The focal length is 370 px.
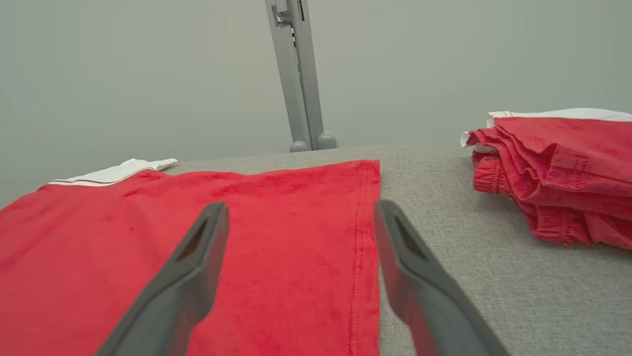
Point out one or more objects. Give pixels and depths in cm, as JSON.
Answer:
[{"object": "hem", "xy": [366, 250], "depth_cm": 25.4}]

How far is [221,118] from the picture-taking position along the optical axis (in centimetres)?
73.4

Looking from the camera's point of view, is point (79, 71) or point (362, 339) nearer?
point (362, 339)

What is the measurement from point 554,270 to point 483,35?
1.754 feet

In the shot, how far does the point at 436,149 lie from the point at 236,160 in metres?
0.228

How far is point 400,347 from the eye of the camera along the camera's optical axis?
0.646ft

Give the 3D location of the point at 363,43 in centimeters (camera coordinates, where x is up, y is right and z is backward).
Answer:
(23.9, 8.4, -66.5)

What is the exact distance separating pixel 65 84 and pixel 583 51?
97.9 cm

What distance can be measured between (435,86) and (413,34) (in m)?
0.105

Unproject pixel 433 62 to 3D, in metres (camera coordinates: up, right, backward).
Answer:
(0.206, 0.210, -0.677)

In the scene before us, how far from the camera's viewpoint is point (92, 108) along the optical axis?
2.408 feet

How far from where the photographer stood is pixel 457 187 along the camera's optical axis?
1.046 ft

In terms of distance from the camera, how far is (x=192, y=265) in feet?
0.263

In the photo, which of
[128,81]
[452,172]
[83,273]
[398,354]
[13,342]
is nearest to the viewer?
[398,354]

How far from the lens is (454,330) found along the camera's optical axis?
0.068m

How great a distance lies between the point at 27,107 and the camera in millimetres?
738

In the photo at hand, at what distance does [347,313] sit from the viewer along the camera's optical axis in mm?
213

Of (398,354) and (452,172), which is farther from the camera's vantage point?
(452,172)
